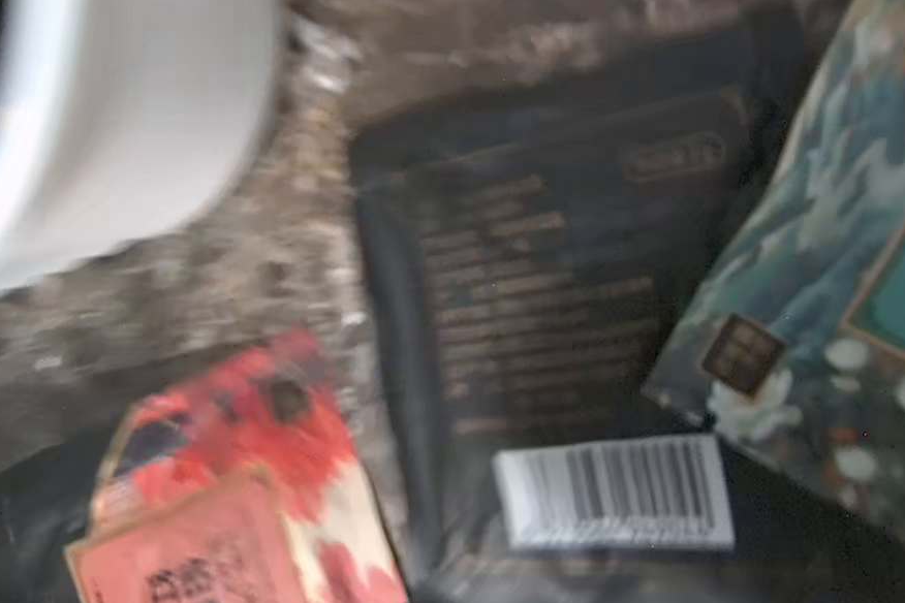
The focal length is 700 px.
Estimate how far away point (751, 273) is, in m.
0.103
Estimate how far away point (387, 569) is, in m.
0.123
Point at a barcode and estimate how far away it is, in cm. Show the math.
Pixel: (612, 494)
Opposite edges: (501, 505), (725, 490)
Apparent size = sqrt((725 - 501)^2 + (505 - 490)^2) = 225 px
True size ≈ 3.6 cm
Depth = focal length * true size / apparent size = 700 * 3.6 / 225 = 11.2 cm
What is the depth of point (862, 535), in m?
0.099
